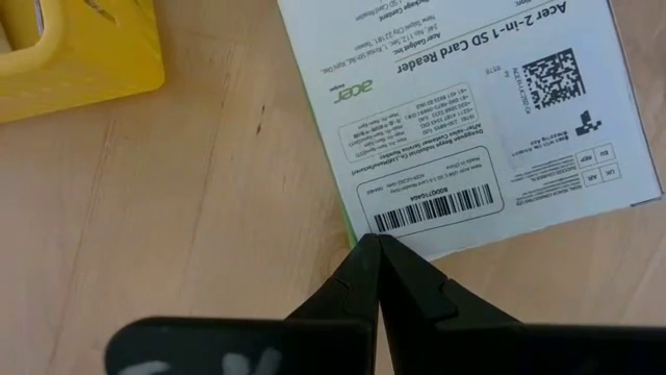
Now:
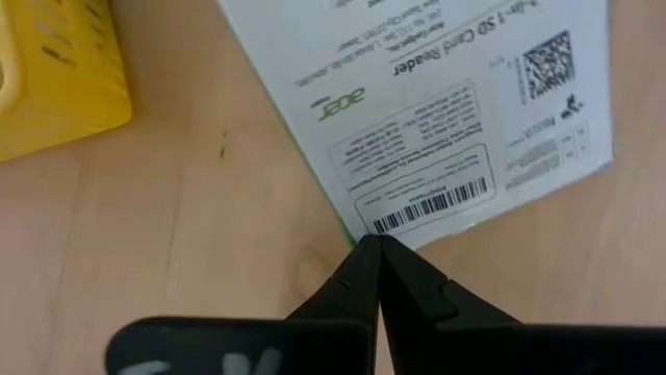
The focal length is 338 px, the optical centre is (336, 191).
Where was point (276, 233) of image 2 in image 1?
[309, 218]
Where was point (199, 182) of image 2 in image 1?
[231, 157]
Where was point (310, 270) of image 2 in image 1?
[343, 258]
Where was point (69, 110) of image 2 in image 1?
[105, 70]
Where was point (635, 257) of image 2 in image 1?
out of view
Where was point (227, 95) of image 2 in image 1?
[267, 66]
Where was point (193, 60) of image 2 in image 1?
[232, 26]
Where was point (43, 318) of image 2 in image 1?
[62, 284]
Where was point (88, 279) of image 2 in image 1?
[110, 249]
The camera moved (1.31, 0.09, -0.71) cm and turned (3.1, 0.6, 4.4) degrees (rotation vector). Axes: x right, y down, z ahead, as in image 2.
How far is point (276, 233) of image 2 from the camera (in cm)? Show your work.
Match in image 1: (309, 218)
Lens distortion: small
With the camera's turn undone = (309, 218) rotated by (-3.1, -0.6, -4.4) degrees = (308, 239)
Disparity in x = 308 - 276 = 32 px
Pixels from centre = 308 - 336 = -28 px
Depth = (focal length * move right - pixels from centre * move ahead) / disparity = (338 * 1.31 - (-28) * (-0.71)) / 32 = (442.78 - 19.88) / 32 = 422.9 / 32 = 13.2 cm
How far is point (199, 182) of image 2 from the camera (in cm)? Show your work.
Match in image 1: (231, 157)
Lens distortion: small
With the camera's turn undone = (231, 157) rotated by (-3.1, -0.6, -4.4) degrees = (226, 184)
Disparity in x = 226 - 199 = 27 px
Pixels from centre = 226 - 336 = -110 px
Depth = (focal length * move right - pixels from centre * move ahead) / disparity = (338 * 1.31 - (-110) * (-0.71)) / 27 = (442.78 - 78.1) / 27 = 364.68 / 27 = 13.5 cm
